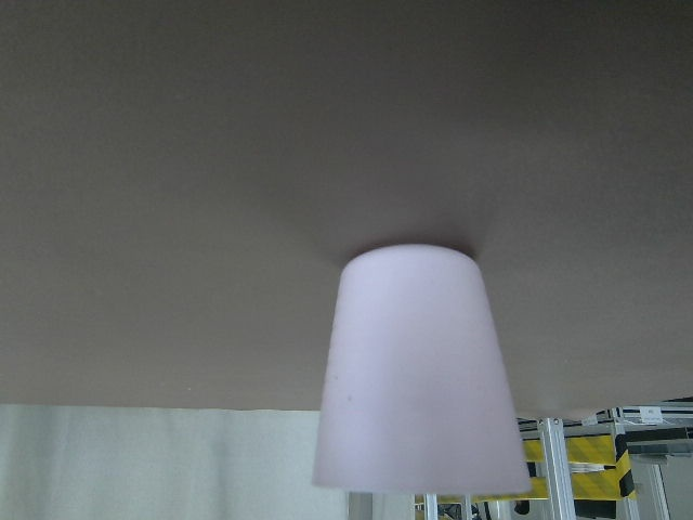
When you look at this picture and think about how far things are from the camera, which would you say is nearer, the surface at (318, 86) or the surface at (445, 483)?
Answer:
the surface at (318, 86)
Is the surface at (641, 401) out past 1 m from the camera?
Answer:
no
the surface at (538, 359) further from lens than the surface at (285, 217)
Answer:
yes
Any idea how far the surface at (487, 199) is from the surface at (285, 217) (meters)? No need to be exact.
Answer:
0.07 m
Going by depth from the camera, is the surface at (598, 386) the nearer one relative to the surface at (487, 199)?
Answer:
no
